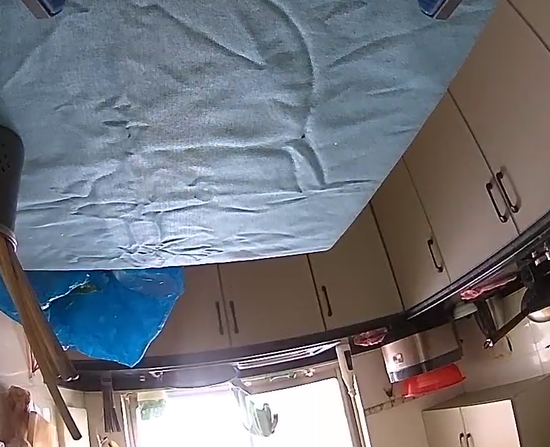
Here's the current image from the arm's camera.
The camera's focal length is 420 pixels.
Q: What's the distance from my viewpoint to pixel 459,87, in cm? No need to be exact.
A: 117 centimeters
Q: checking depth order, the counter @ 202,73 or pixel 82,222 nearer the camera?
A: the counter @ 202,73
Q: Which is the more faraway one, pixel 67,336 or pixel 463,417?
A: pixel 463,417
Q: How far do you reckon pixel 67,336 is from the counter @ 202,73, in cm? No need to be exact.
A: 77 centimeters
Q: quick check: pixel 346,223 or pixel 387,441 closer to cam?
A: pixel 346,223
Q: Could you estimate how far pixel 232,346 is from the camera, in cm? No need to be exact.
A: 152 centimeters
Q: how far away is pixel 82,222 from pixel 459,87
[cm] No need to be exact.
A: 115 centimeters
